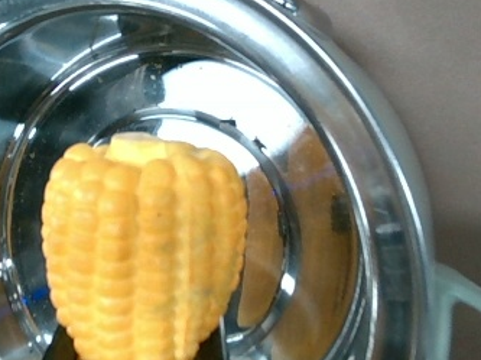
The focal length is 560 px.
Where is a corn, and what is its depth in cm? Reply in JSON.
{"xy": [143, 211], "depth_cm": 12.6}
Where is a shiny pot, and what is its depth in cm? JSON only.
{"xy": [162, 38], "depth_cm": 24.4}
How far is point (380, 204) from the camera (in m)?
0.163
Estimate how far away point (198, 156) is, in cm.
13.2
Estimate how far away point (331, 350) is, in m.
0.217
